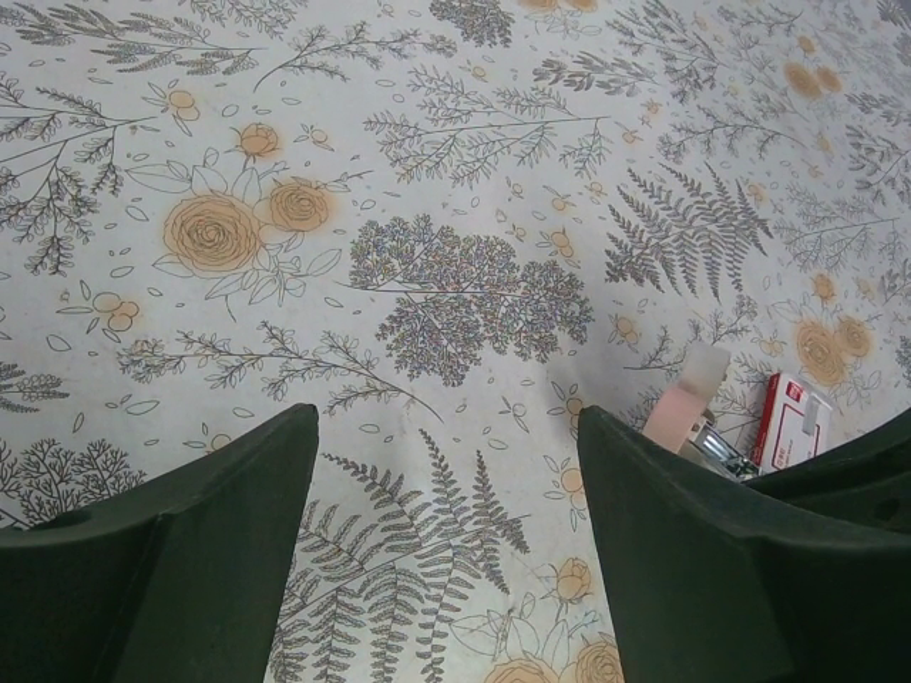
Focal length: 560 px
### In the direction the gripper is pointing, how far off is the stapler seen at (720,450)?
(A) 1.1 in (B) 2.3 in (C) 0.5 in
B

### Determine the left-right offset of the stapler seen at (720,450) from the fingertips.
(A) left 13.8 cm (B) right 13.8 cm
B

